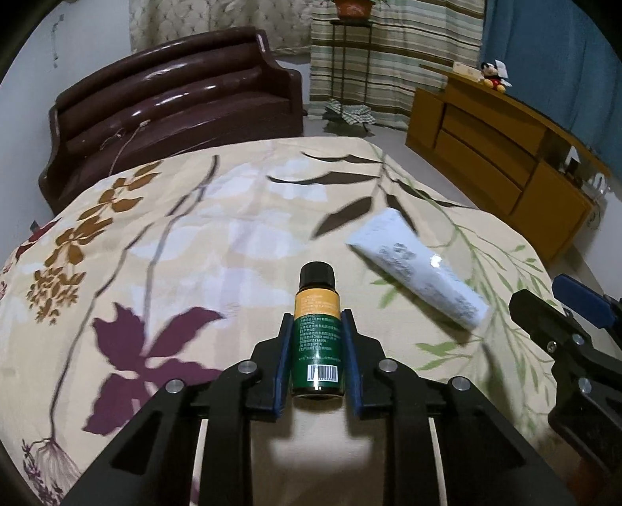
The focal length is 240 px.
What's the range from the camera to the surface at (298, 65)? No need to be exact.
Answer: The distance from the camera to the surface at (298, 65) is 172 centimetres.
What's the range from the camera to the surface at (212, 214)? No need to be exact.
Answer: The distance from the camera to the surface at (212, 214) is 20 centimetres.
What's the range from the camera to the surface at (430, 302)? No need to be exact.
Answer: The distance from the camera to the surface at (430, 302) is 13 centimetres.
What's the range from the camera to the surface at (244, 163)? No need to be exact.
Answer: The distance from the camera to the surface at (244, 163) is 28 centimetres.
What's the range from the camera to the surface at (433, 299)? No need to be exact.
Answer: The distance from the camera to the surface at (433, 299) is 13 centimetres.
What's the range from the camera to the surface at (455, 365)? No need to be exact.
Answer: The distance from the camera to the surface at (455, 365) is 11 centimetres.
